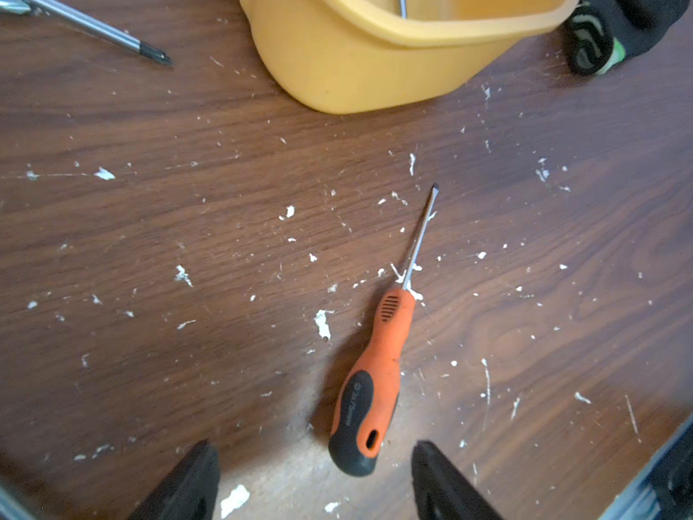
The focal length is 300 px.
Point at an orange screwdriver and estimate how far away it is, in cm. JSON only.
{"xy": [368, 396], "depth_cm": 13.0}
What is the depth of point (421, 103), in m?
0.187
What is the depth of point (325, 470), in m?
0.143
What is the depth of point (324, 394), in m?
0.147
